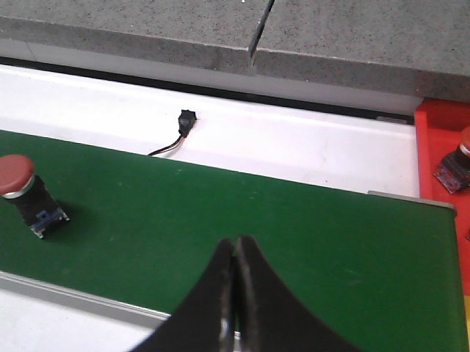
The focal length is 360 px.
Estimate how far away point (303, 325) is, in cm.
6.6
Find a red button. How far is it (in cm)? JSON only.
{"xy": [17, 168], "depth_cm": 27.7}
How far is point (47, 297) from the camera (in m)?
0.340
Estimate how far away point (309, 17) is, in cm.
47.6
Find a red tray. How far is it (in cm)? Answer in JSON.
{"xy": [439, 119], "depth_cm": 45.7}
